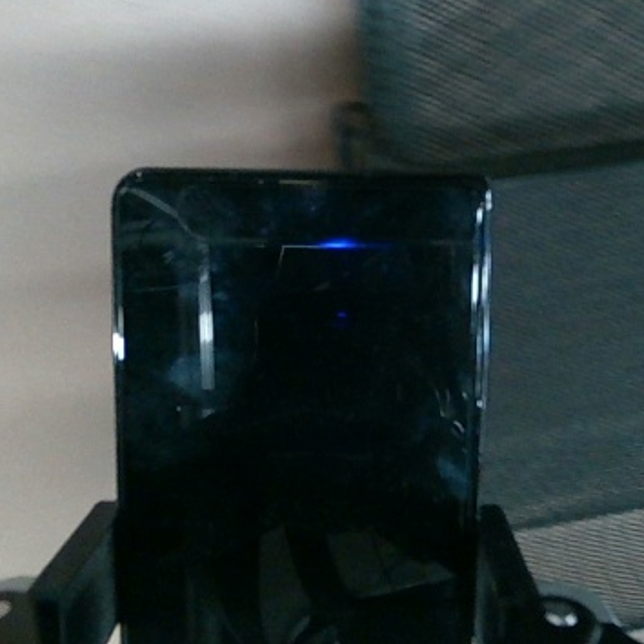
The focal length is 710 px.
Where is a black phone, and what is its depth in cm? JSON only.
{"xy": [302, 311], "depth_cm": 13.0}
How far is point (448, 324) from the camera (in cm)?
13.0
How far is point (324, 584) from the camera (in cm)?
13.9
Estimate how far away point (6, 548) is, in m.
0.367
